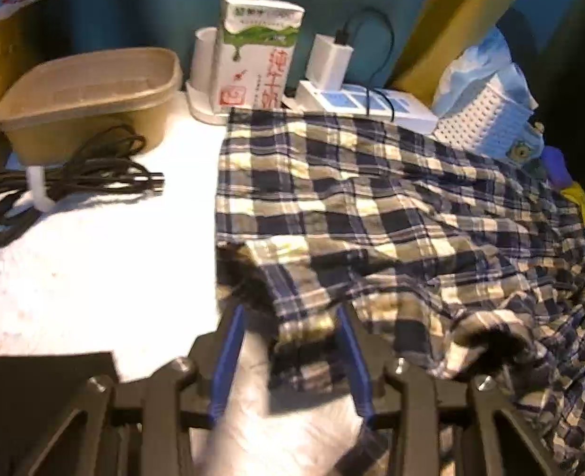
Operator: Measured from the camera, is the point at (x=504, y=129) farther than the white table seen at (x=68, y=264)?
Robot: yes
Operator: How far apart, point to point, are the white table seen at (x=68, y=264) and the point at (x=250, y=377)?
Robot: approx. 12.8 cm
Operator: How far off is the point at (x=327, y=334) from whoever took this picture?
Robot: approx. 12.3 cm
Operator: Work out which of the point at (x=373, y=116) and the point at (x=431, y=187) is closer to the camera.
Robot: the point at (x=431, y=187)
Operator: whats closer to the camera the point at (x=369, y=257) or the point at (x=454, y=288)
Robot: the point at (x=369, y=257)
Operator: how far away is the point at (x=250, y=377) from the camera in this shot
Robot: approx. 13.3 cm
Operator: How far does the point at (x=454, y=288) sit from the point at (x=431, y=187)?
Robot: approx. 10.2 cm
